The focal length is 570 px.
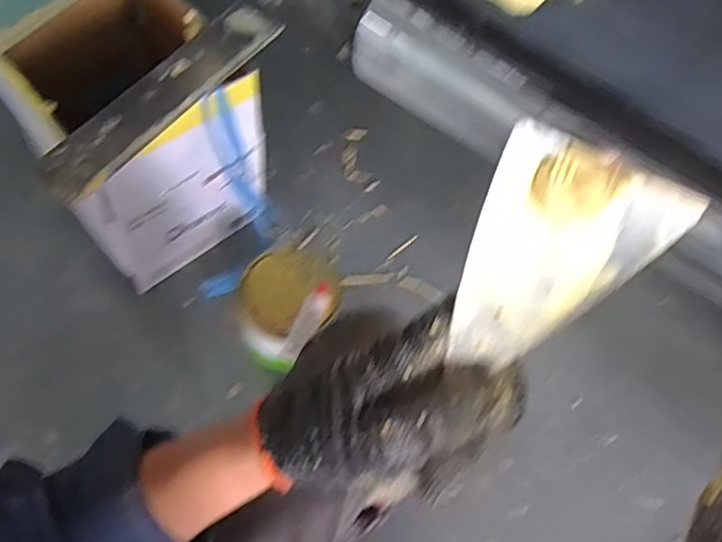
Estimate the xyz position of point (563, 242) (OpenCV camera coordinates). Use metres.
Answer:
(0.087, -0.013, 0.254)

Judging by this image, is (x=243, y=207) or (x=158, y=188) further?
(x=243, y=207)

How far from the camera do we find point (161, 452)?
34.7 centimetres

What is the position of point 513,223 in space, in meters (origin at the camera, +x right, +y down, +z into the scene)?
(0.063, -0.021, 0.245)

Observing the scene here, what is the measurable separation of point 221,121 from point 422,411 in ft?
2.069

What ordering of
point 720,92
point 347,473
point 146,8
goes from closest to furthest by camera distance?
point 347,473
point 720,92
point 146,8

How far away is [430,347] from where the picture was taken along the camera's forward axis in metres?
0.274

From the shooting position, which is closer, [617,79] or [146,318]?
[617,79]

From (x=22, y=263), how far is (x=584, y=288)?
3.272ft

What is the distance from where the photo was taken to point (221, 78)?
2.433 ft

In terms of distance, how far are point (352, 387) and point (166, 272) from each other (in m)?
0.790

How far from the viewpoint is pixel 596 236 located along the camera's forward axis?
25.5cm

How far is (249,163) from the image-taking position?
0.909 meters

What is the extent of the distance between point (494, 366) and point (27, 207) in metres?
0.979

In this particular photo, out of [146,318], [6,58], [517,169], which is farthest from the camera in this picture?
[146,318]

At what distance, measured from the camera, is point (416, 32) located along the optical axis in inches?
28.59

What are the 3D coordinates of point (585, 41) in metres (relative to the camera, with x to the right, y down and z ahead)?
(0.212, -0.220, 0.551)

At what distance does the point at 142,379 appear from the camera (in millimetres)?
994

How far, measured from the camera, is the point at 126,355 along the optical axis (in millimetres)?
987

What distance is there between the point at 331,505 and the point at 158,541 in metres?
0.145

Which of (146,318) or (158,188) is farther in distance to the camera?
(146,318)

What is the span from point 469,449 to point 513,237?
4.38 inches

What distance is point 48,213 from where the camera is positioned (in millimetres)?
977
